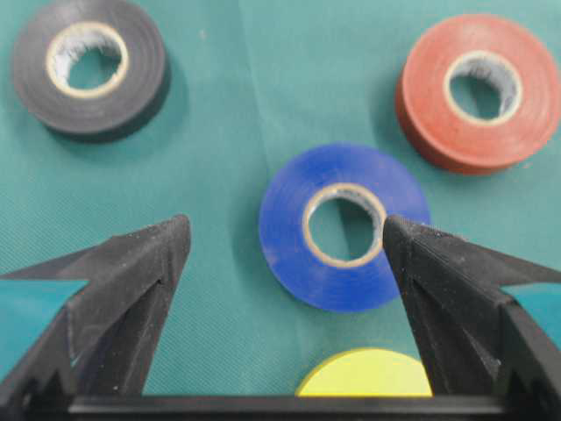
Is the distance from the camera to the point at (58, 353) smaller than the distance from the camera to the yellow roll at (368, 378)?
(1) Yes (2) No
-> 1
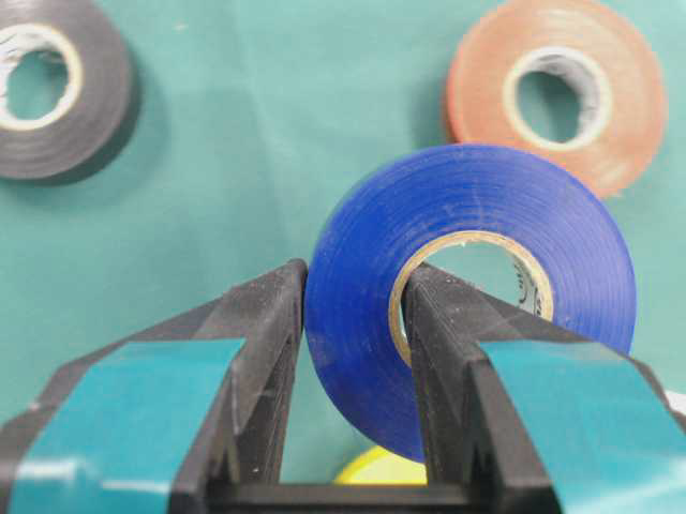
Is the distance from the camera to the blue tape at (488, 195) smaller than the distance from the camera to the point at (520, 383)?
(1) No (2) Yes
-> 1
